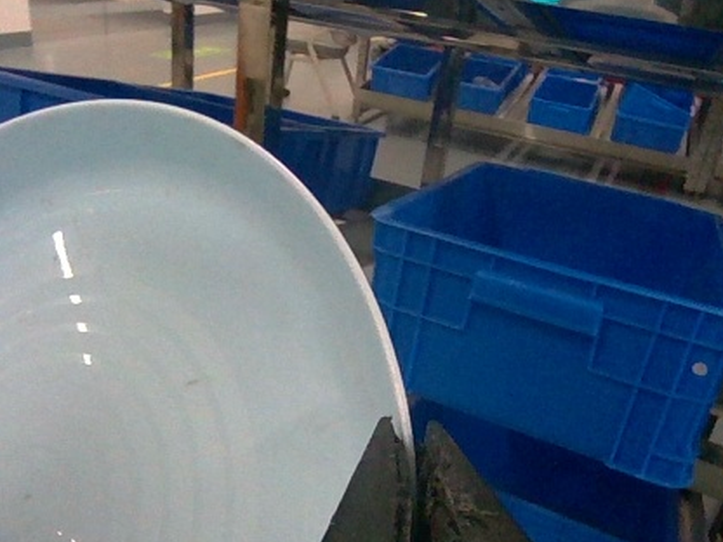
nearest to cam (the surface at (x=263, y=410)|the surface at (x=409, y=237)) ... surface at (x=263, y=410)
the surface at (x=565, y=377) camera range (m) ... 0.59
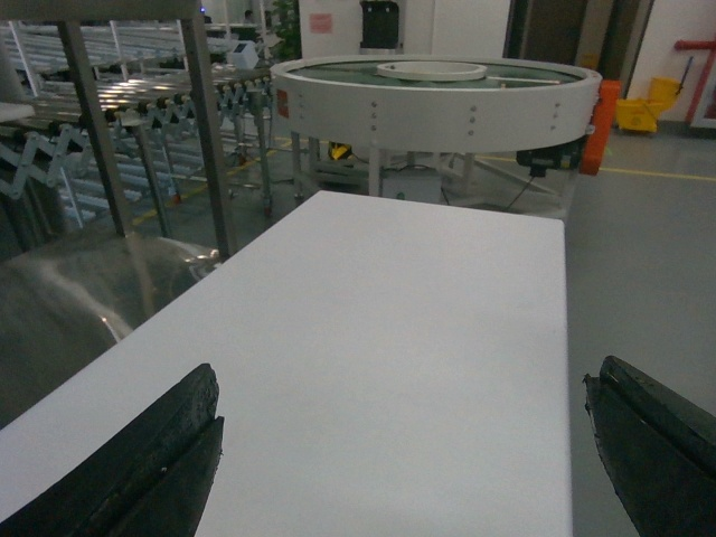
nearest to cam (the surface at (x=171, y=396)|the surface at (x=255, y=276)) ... surface at (x=171, y=396)
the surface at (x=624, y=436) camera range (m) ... 0.09
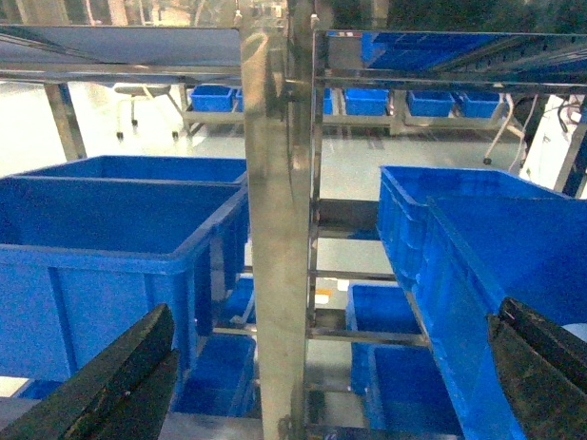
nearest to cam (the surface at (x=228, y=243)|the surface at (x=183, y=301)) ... surface at (x=183, y=301)
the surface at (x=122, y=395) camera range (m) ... 0.08
